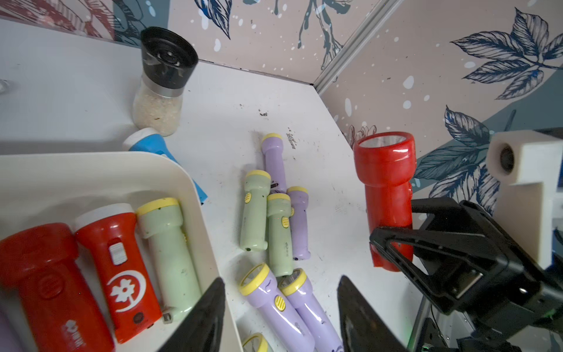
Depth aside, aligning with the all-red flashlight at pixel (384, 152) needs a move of 7.8 cm to the right and 3.3 cm up.
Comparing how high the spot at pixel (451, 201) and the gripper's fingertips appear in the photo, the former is higher.
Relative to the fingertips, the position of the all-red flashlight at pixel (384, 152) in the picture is higher.
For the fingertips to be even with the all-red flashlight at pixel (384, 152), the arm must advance 7.7 cm.
